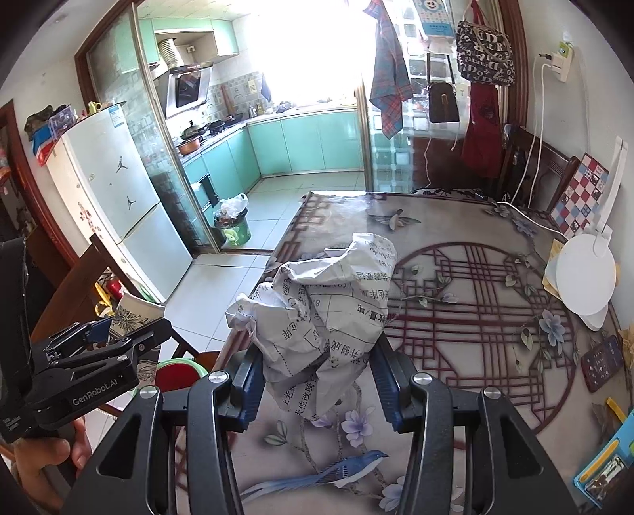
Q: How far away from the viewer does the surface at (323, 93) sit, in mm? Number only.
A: 2383
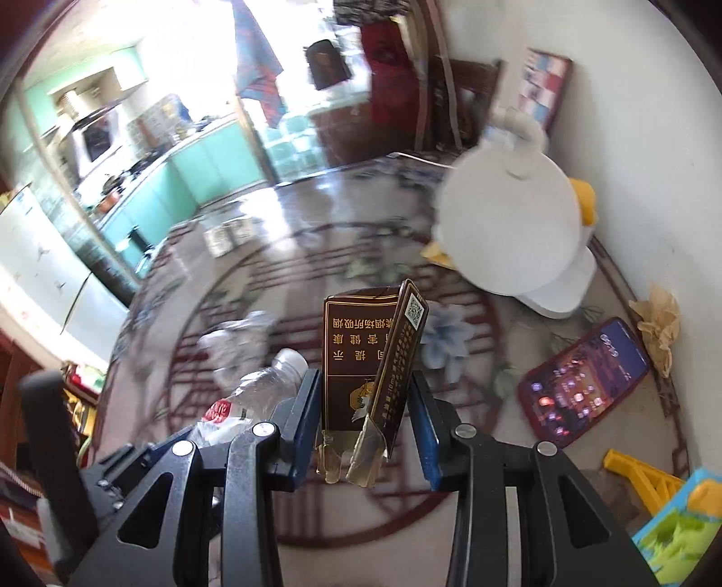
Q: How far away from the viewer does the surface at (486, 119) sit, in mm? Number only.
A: 458
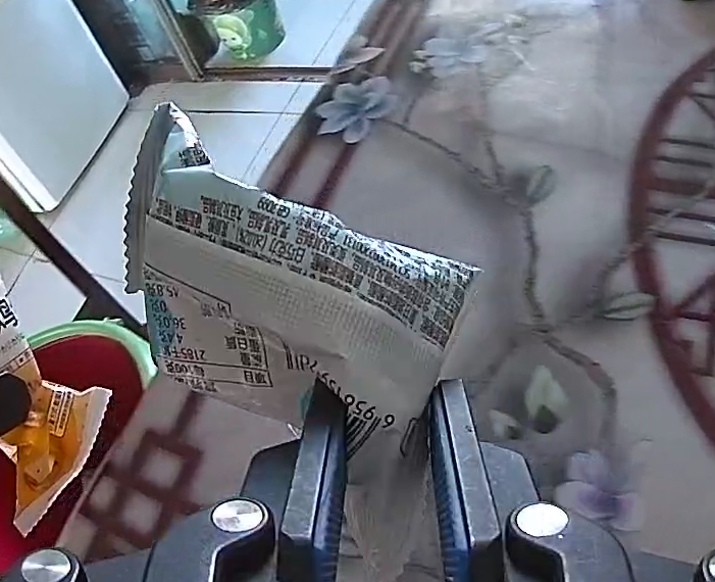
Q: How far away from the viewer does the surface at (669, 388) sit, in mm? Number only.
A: 274
